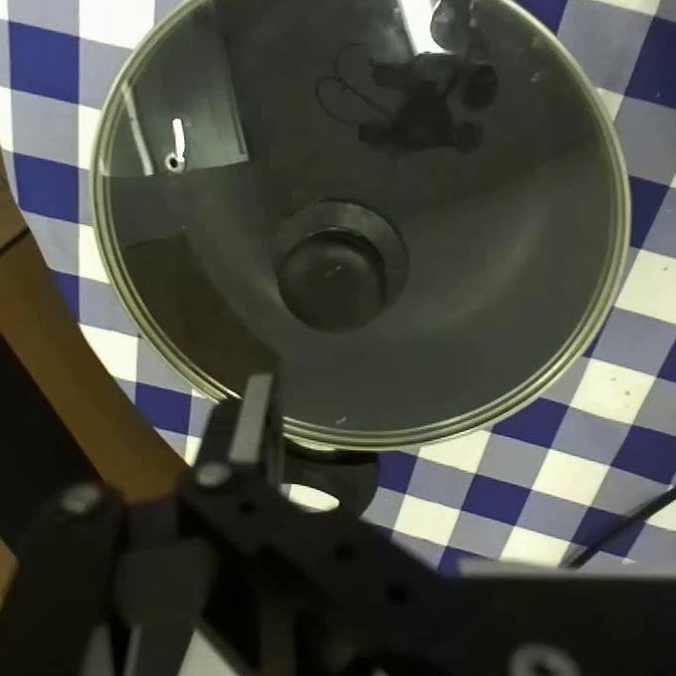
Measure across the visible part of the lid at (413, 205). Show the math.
True size ≈ 24.2 cm
Endpoints: (93, 205), (629, 205)
Apparent size = 629 - 93 = 536 px
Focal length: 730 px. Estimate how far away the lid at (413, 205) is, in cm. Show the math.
Depth = focal length × true size / apparent size = 730 × 24.2 / 536 = 33.0 cm
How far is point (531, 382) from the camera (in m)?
0.355
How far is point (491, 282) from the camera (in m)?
0.334
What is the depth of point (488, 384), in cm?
36.1
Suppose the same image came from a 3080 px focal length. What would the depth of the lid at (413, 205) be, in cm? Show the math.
Depth = focal length × true size / apparent size = 3080 × 24.2 / 536 = 139.1 cm
